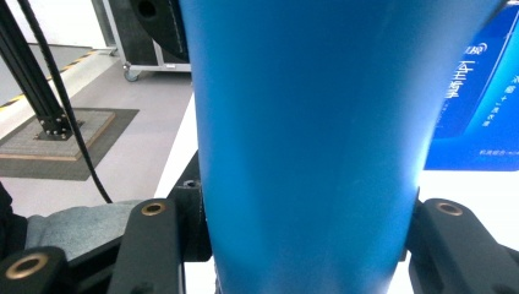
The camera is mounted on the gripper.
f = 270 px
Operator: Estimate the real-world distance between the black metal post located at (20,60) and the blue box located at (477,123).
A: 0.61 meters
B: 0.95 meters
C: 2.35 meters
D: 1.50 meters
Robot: D
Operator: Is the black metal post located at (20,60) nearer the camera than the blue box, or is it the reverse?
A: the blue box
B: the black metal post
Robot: A
